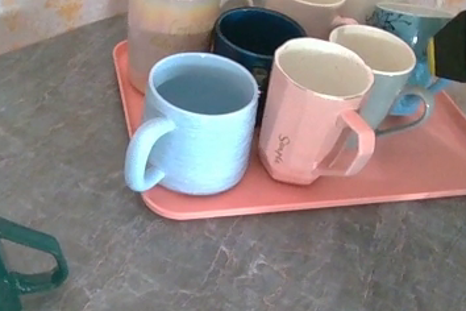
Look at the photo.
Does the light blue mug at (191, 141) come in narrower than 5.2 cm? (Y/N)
N
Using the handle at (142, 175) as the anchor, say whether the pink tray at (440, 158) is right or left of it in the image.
right
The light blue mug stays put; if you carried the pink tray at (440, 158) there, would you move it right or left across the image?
left
